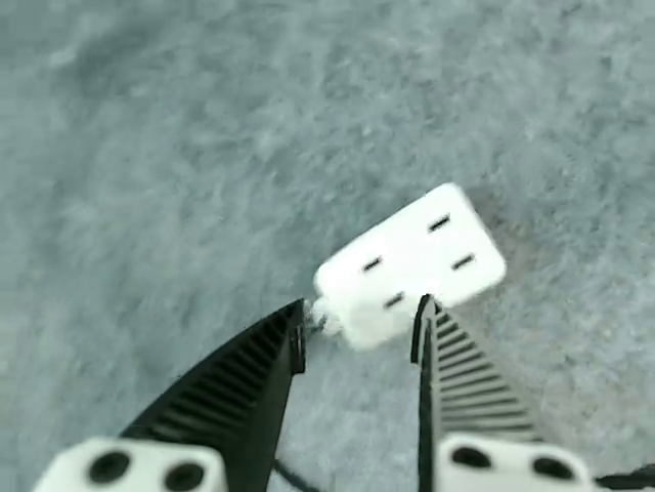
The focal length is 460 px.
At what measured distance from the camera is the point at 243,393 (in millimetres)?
95

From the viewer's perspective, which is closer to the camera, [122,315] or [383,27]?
[383,27]

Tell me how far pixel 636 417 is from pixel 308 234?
134 millimetres

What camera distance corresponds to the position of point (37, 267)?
157mm

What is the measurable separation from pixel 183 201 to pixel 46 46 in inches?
2.16

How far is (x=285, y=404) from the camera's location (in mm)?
117

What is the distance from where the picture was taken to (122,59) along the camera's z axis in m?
0.127

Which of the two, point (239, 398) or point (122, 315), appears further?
point (122, 315)

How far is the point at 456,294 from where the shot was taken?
13.1 centimetres

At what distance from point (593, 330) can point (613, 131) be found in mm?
63

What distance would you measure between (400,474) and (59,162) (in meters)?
0.164

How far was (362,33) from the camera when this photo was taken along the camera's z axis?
11.7 centimetres

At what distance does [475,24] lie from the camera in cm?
11.6

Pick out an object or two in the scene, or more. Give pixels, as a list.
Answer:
- socket block (415, 261)

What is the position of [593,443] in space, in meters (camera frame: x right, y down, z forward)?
(0.099, 0.073, 0.169)

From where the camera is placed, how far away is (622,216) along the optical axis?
0.441 feet

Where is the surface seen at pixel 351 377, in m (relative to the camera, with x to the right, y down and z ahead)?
(0.011, 0.049, 0.166)
